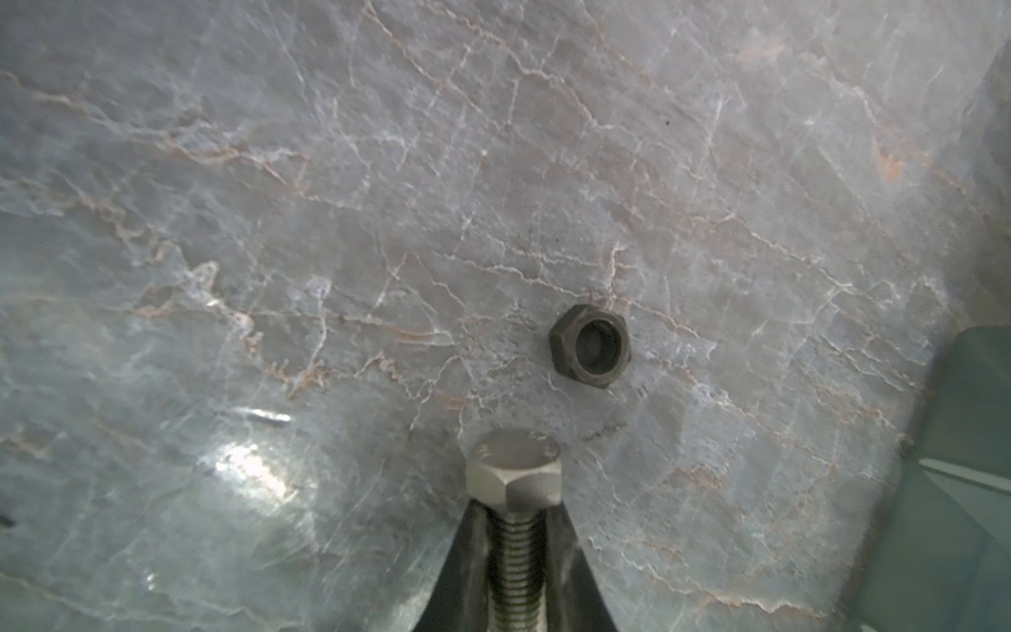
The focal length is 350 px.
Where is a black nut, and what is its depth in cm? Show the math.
Pixel: (591, 349)
Edge pixels: (550, 331), (630, 358)
Apparent size = sqrt((630 - 550)^2 + (358 - 331)^2) = 84 px
True size ≈ 2.4 cm
Depth = focal length * true size / apparent size = 350 * 2.4 / 84 = 10.0 cm
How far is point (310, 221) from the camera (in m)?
0.091
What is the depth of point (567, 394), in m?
0.110
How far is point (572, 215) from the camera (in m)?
0.110
